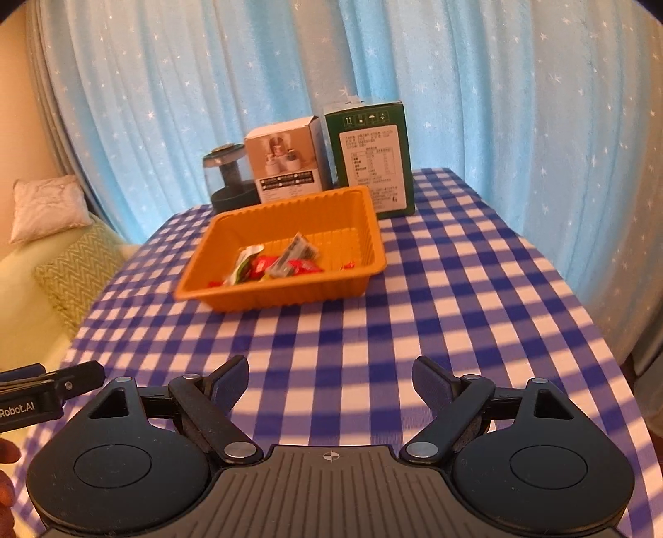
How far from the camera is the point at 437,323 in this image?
0.337m

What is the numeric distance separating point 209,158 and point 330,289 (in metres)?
0.454

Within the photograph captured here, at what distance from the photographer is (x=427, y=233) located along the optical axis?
481 millimetres

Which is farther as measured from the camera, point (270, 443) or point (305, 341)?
point (305, 341)

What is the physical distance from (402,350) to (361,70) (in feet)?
2.394

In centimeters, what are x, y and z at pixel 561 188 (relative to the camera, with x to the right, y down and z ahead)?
(63.3, -26.8, 64.6)

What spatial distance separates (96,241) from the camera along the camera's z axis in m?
1.076

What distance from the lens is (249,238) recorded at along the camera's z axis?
536 mm

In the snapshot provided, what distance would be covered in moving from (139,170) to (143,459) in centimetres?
139.2

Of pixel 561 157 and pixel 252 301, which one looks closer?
pixel 252 301

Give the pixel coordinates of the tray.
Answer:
(269, 296)

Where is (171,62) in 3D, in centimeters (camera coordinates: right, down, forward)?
(-52.0, -73.1, 71.1)

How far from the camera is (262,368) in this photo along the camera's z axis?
33.5cm

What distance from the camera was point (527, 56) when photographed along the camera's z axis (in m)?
0.475

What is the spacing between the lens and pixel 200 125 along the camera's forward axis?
86.5cm

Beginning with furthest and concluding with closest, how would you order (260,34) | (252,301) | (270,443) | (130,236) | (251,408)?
(130,236)
(260,34)
(252,301)
(251,408)
(270,443)

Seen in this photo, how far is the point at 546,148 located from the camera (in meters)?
0.606

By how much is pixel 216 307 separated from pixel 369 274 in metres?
0.218
